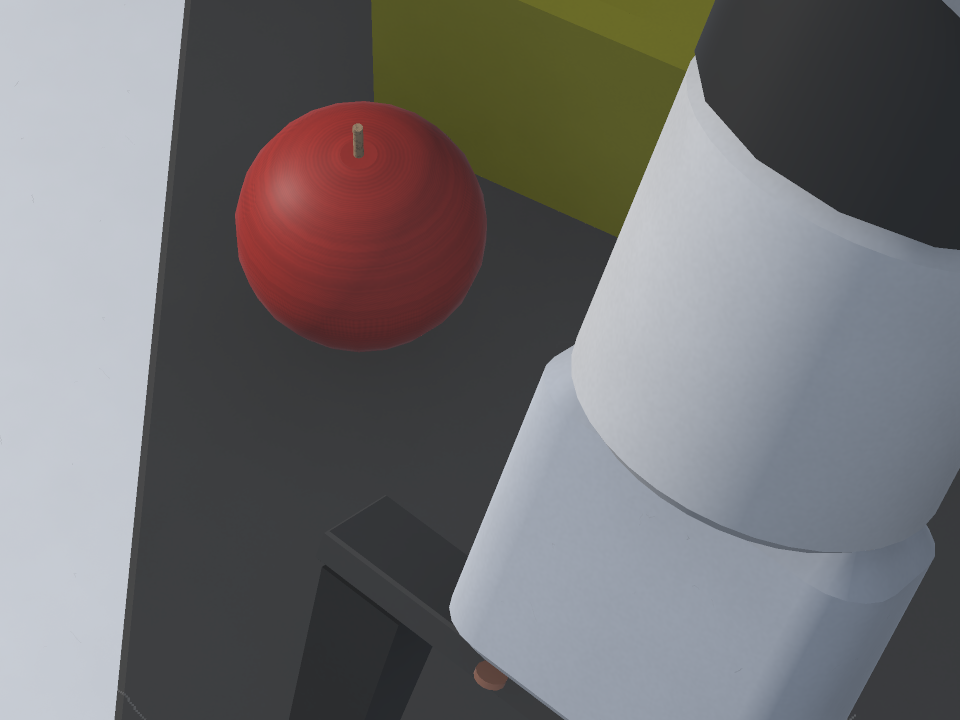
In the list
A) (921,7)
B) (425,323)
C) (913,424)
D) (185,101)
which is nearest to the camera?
(921,7)

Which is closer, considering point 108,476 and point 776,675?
point 776,675

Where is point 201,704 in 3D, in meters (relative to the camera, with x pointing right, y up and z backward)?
(-0.065, -0.081, -0.634)

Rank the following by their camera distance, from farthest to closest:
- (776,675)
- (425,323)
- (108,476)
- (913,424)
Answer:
(108,476) > (425,323) > (776,675) > (913,424)

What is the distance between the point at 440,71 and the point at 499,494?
32.6 centimetres

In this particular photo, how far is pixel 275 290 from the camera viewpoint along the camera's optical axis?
2.165 ft

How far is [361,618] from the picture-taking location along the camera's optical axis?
0.415 metres

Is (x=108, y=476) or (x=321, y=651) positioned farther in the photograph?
(x=108, y=476)

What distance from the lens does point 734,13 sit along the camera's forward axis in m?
0.327

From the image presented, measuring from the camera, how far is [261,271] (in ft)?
2.168

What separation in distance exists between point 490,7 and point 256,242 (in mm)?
82

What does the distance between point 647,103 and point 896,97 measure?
0.355 meters

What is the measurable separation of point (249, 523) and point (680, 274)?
0.338 m

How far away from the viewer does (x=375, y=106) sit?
0.669 meters

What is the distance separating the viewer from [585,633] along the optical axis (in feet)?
1.251

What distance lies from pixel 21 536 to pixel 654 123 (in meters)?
0.923

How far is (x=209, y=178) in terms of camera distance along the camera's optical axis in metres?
0.722

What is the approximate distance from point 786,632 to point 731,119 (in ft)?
0.243

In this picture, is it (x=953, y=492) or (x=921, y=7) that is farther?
(x=953, y=492)

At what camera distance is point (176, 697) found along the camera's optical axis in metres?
0.635

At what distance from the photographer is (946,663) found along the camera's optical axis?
643 mm

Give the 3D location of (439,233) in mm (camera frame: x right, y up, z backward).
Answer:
(-10, 31, -653)

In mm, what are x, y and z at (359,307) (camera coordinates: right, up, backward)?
(-29, 13, -654)
